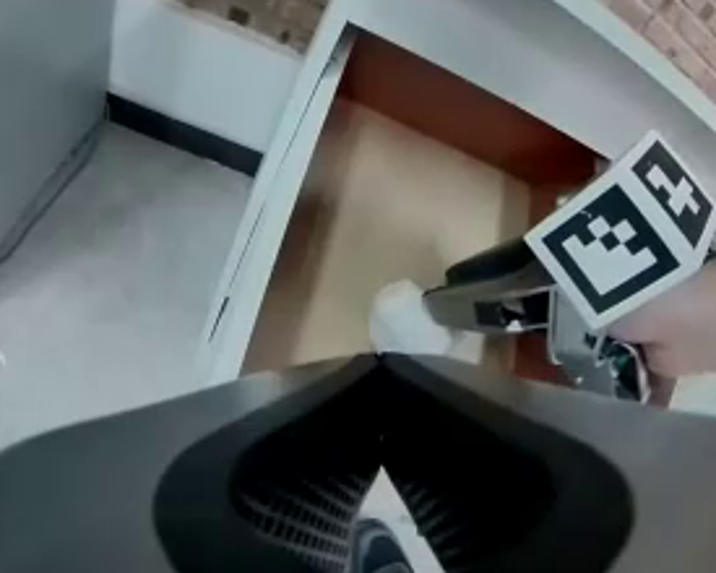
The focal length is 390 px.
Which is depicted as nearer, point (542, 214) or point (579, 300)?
point (579, 300)

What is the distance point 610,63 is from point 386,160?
217 millimetres

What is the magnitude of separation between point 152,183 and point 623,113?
0.92 m

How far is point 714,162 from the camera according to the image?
0.26 metres

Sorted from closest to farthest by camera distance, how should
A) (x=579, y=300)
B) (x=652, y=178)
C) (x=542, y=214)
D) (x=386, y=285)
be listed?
(x=652, y=178) < (x=579, y=300) < (x=386, y=285) < (x=542, y=214)

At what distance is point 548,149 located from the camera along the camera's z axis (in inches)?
14.34

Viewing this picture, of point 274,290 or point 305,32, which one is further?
point 305,32

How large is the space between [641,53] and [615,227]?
3.99 inches

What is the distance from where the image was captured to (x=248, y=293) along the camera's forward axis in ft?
0.72

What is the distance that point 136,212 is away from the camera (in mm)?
799

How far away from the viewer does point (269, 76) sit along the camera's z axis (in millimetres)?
756

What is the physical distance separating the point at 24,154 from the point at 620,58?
846 millimetres

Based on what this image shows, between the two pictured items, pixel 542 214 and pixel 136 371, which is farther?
pixel 136 371

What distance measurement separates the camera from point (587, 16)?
144 mm

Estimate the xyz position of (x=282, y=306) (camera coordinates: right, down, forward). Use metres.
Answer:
(-0.059, 0.016, 0.317)

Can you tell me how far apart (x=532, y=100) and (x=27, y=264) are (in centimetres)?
87.1

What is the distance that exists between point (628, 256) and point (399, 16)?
192 millimetres

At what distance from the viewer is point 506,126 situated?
0.34 m

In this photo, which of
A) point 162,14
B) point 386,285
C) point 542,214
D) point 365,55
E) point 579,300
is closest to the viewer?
point 579,300

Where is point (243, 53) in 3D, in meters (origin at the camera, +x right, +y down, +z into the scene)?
(-0.254, -0.477, 0.712)

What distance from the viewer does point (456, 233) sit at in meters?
0.39

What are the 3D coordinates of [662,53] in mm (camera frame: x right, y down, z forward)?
(721, -497, 649)

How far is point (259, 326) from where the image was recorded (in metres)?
0.31
